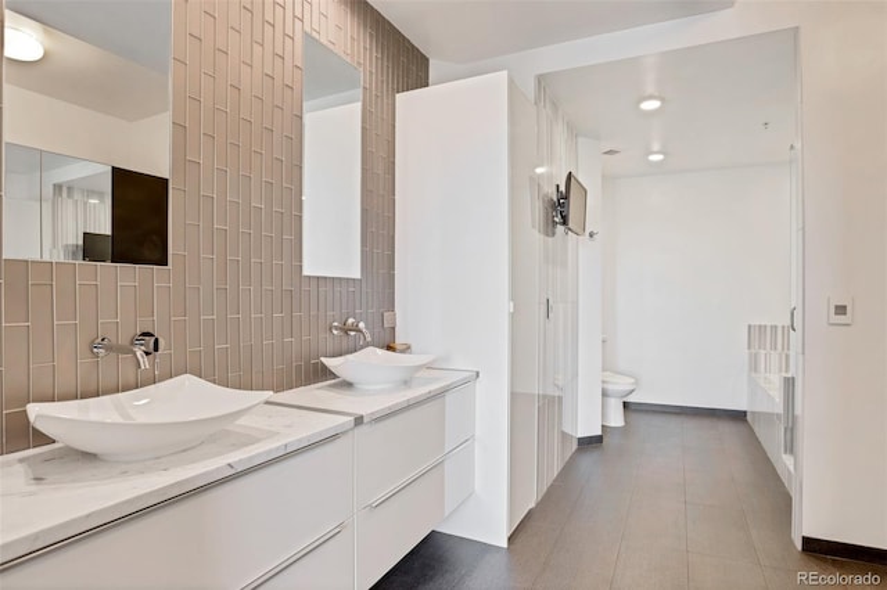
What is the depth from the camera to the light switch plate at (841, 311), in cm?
226.8
